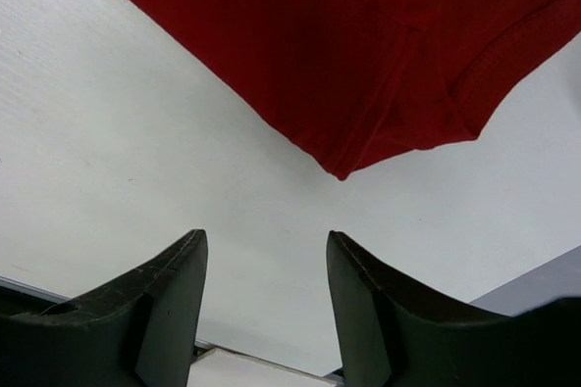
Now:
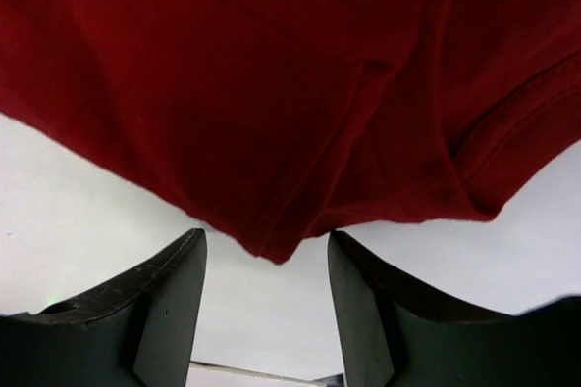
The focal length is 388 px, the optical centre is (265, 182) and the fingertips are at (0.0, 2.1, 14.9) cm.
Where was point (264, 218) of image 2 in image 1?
[340, 142]
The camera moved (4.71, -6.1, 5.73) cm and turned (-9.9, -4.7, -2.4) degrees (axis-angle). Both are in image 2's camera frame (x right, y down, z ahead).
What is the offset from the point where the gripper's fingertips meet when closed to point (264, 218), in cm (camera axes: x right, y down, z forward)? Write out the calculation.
Same point in image 1: (340, 142)
Lens distortion: small
With the camera's turn undone = (340, 142) rotated by (9.9, 4.7, 2.4) degrees = (380, 75)
Shift in y = 75 − 218 = -143 px
Pixels from centre = 75 − 182 = -107 px
Depth = (focal length × move down − pixels from centre × move ahead) ÷ shift = (388 × (-6.1) − (-107) × 5.73) ÷ (-143) = (-2366.8 − (-613.11)) ÷ (-143) = -1753.69 ÷ (-143) = 12.3 cm
Right of the camera = (x − centre x) × depth ÷ focal length = (264 − 265) × 12.3 ÷ 388 = 0.0 cm
Down from the camera = (y − centre y) × depth ÷ focal length = (218 − 182) × 12.3 ÷ 388 = 1.1 cm
From the fingertips = (right, down, depth) − fingertips = (0.0, 1.1, 12.3) − (0.0, 2.1, 14.9) = (0.0, -1.0, -2.6) cm
Between the fingers? no
